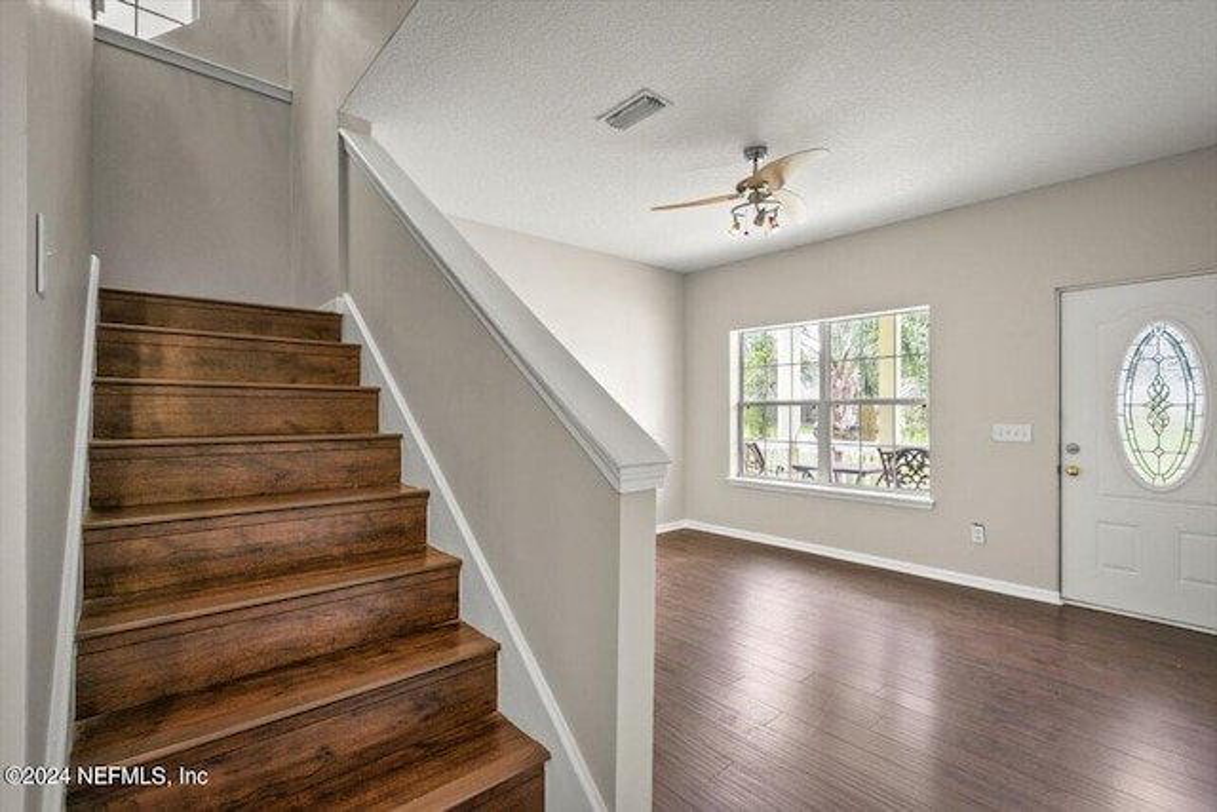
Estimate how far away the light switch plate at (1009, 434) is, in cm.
379.1
